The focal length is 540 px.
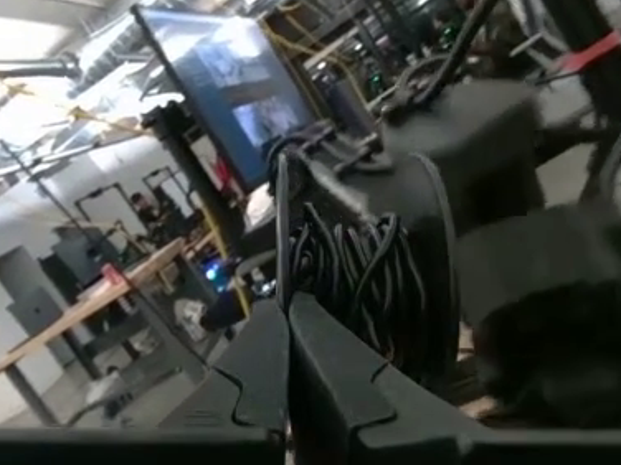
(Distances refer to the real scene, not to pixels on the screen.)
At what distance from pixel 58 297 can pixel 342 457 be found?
11.763ft

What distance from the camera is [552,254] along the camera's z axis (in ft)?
0.618

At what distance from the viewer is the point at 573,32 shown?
1.932 ft

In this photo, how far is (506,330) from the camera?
0.671 feet

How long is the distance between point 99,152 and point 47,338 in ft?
8.779

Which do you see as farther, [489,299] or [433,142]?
[433,142]

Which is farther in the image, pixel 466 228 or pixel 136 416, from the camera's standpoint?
pixel 136 416

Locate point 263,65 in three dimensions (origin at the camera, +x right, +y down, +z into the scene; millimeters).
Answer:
(-129, -451, 1430)

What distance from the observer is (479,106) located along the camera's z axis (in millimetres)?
246

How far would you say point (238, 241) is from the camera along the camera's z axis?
3.817ft

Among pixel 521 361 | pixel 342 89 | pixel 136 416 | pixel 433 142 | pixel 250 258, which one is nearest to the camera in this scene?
pixel 521 361

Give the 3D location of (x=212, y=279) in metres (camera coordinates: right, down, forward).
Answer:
(-0.637, 0.302, 3.404)

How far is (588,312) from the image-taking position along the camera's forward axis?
0.647 feet

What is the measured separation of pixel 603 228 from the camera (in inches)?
7.35

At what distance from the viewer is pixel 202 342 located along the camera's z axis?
314.9 cm

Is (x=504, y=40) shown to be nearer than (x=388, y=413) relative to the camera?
No

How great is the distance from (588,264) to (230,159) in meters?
0.888

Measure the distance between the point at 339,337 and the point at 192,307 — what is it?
321.4 cm

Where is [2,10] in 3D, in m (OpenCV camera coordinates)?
(-2.208, -1.602, 3.561)

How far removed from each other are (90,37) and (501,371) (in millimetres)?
5110

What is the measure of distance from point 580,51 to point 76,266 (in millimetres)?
3933

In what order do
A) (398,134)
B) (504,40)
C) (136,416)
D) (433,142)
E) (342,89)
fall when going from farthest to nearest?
(504,40)
(136,416)
(342,89)
(398,134)
(433,142)

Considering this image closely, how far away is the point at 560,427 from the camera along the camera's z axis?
196 millimetres
